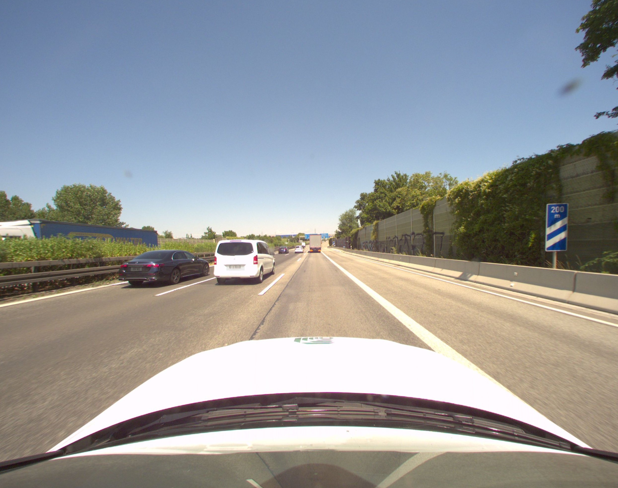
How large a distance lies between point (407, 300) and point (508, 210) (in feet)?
23.2

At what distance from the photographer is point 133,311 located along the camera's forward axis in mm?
5955

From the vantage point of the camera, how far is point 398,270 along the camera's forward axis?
14.4 metres

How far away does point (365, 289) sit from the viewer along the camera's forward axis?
8.12m

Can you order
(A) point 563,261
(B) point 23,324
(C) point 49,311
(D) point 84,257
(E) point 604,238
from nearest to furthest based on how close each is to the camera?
(B) point 23,324 → (C) point 49,311 → (E) point 604,238 → (A) point 563,261 → (D) point 84,257

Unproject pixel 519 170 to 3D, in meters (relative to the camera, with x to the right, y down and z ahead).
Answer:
(8.25, -2.84, 9.42)

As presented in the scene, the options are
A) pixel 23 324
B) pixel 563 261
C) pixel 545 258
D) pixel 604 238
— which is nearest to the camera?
pixel 23 324

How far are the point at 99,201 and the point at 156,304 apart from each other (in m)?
50.3

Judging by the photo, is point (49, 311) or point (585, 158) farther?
point (585, 158)

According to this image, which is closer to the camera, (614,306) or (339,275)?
(614,306)

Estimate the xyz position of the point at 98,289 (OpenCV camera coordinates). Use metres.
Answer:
(-7.31, 1.57, 8.44)

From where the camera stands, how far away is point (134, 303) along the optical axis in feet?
22.5

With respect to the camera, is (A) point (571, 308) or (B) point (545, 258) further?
(B) point (545, 258)

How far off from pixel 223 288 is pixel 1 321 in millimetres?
5030

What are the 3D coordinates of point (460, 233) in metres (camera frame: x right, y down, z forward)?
(8.16, -0.53, 12.91)

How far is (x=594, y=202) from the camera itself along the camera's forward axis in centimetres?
735

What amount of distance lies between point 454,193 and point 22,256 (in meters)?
19.4

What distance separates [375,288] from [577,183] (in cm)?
731

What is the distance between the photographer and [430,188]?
28.1 m

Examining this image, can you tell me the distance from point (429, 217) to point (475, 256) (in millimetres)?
5763

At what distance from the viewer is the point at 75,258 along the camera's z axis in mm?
10368

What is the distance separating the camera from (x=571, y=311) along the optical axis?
5.27m

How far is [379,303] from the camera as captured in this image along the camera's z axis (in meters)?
6.22
